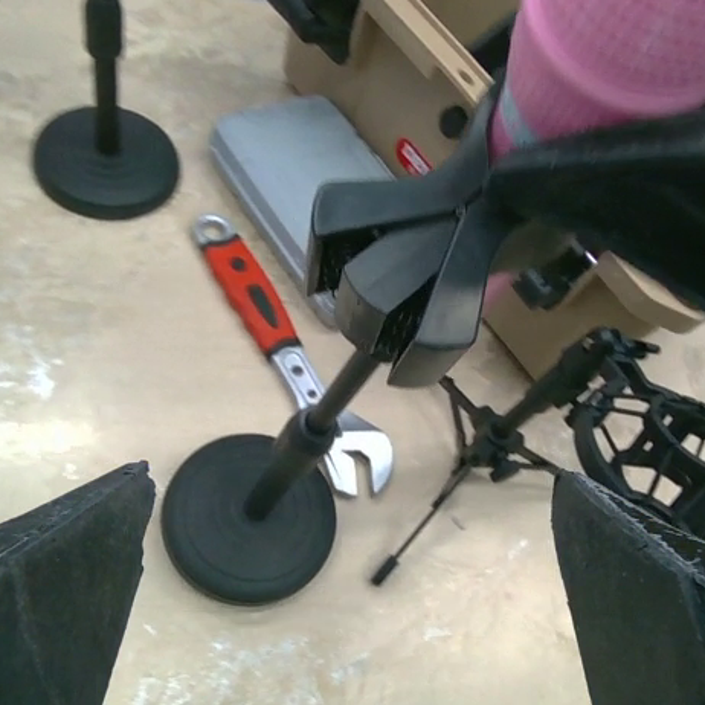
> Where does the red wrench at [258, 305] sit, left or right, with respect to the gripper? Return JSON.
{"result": "left"}
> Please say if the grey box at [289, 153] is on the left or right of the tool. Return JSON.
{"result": "left"}
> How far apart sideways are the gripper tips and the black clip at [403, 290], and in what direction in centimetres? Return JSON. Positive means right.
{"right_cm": 1.2}
